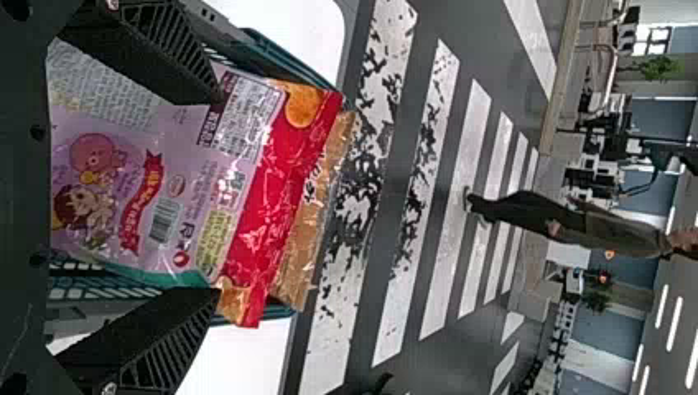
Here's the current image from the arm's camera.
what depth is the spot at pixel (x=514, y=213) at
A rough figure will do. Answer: The camera is 333 cm from the spot at pixel (x=514, y=213).
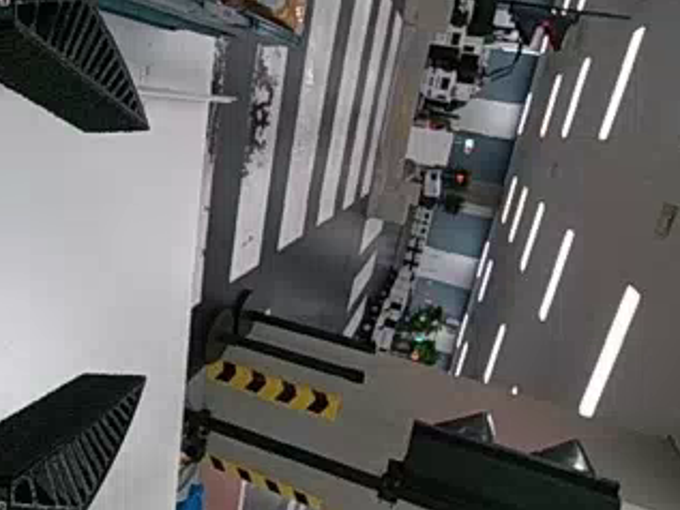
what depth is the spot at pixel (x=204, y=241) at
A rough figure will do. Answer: The camera is 228 cm from the spot at pixel (x=204, y=241).
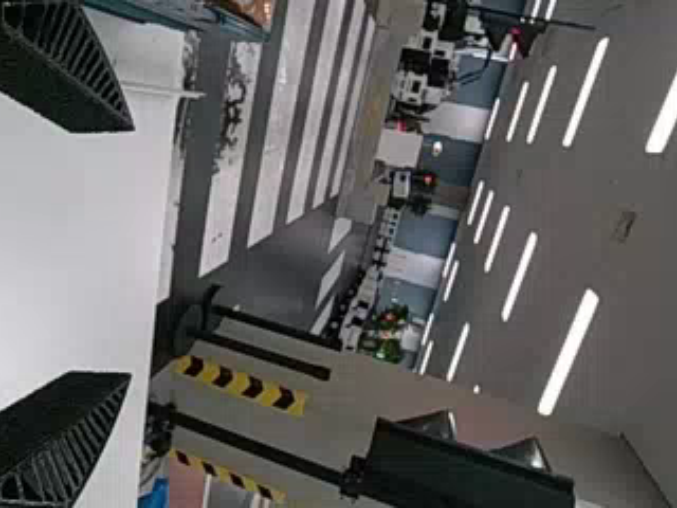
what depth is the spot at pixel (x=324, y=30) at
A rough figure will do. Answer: The camera is 377 cm from the spot at pixel (x=324, y=30).
